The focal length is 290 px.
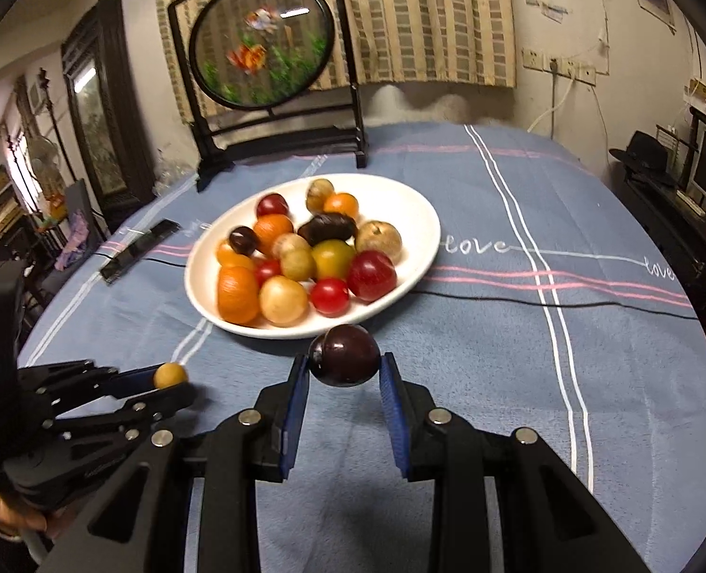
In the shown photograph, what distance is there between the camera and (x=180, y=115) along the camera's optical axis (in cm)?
105.2

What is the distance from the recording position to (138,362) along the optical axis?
220 millimetres

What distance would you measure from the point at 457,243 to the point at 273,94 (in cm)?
45.1

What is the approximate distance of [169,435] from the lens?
61 mm

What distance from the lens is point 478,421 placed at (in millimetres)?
156

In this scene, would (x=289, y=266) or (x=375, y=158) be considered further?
(x=375, y=158)

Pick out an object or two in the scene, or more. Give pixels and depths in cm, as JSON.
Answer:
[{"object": "round goldfish screen", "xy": [263, 44], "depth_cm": 38.2}, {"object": "dark purple plum", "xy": [344, 355], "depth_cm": 11.4}]

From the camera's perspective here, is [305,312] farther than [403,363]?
Yes

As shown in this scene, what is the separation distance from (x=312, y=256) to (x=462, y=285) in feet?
0.421

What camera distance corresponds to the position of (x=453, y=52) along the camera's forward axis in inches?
26.38

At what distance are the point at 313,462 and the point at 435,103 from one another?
1180mm

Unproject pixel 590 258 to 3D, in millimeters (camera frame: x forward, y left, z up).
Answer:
(226, -245, 29)

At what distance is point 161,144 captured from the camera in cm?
125.3

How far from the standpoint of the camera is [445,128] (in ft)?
1.816

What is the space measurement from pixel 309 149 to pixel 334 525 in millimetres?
636

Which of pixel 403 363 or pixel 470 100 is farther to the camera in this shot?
pixel 470 100

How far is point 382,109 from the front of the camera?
998 millimetres

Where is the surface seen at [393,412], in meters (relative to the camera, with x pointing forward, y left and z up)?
(0.088, -0.013, -0.041)
